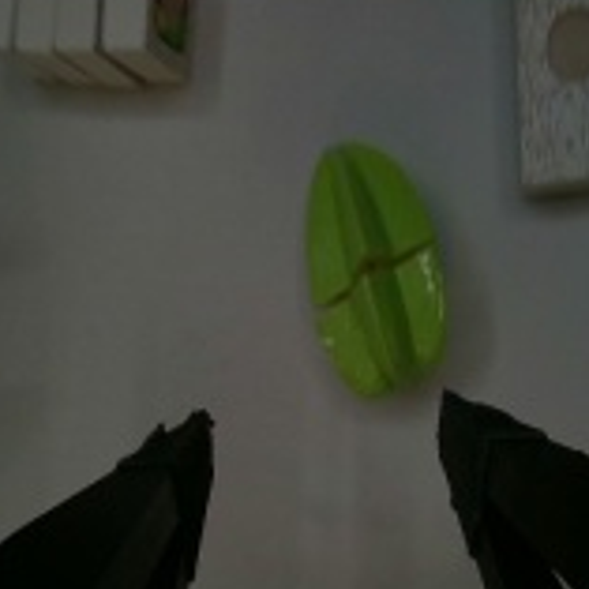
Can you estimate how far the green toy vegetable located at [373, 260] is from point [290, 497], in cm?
approx. 9.7 centimeters
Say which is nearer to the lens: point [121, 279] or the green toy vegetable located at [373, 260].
the green toy vegetable located at [373, 260]
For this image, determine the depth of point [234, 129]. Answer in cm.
approx. 26.3 centimeters
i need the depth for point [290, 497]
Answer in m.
approx. 0.250 meters
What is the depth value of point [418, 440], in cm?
approx. 23.3 centimeters
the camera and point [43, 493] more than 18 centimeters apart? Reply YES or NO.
YES
